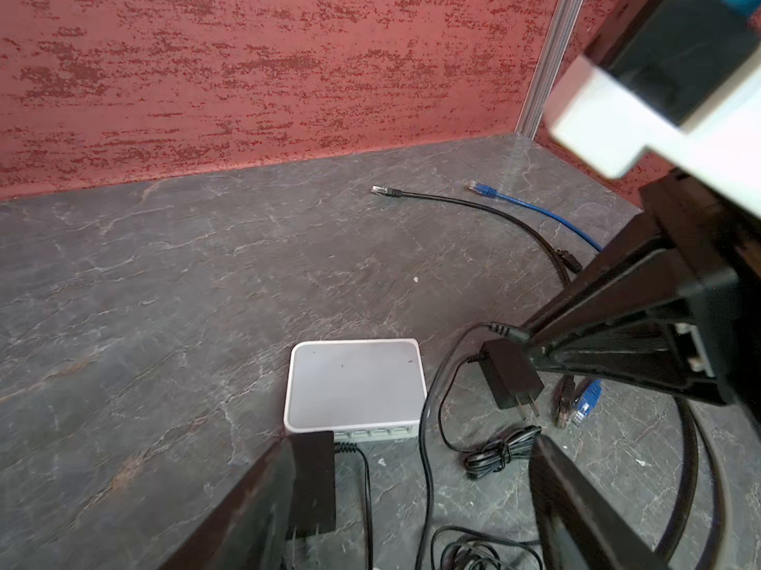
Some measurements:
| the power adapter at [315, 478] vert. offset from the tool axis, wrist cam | down by 120mm |
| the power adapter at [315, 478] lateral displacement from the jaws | left by 56mm |
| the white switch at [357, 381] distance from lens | 267mm |
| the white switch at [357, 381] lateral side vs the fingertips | left |
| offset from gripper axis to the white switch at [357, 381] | left by 38mm / down by 111mm |
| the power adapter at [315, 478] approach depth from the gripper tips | 73mm |
